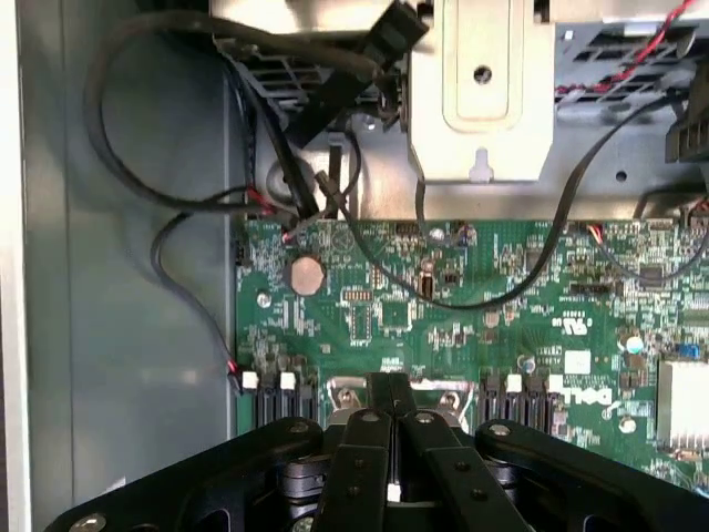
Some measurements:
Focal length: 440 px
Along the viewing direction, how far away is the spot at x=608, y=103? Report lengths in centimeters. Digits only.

22.9

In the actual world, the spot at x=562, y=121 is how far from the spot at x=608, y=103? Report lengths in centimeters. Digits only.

2.3

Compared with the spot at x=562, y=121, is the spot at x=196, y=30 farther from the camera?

No.

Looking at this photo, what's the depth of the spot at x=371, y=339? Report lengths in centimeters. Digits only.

23.8

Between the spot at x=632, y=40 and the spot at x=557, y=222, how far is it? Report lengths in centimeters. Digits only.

8.0

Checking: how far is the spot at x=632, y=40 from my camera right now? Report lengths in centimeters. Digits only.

16.3

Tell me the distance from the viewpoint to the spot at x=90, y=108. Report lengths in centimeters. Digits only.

11.7

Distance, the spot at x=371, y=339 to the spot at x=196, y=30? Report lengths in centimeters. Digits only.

16.4

